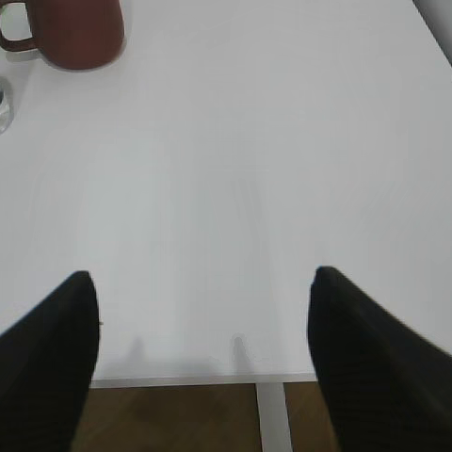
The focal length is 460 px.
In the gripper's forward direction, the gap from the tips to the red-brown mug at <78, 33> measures 313 mm.
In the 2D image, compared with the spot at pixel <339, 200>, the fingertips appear lower.
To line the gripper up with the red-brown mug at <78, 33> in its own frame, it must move 46 mm up.
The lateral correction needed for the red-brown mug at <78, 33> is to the left.
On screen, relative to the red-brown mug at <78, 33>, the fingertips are lower.
